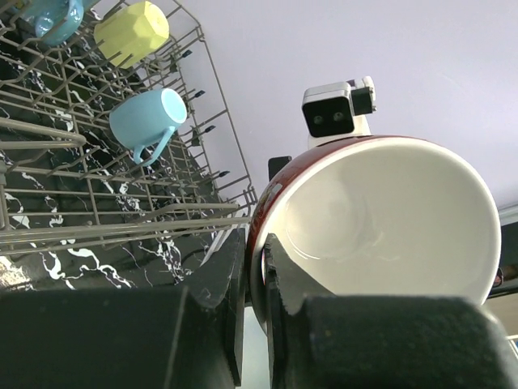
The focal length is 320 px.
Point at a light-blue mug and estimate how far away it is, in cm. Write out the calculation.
Pixel: (144, 121)
Edge pixels: (122, 144), (181, 97)
Size in the image = sqrt((181 - 122)^2 + (144 - 97)^2) = 75 px
Real size ≈ 12.4 cm
Distance from the camera = focal length * real size / size in the image = 320 * 12.4 / 75 = 52.9 cm
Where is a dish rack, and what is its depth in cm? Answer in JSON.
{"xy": [76, 194], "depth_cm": 45.2}
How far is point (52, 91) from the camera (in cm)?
48.1
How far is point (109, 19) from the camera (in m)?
0.545
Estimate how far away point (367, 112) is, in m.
0.279
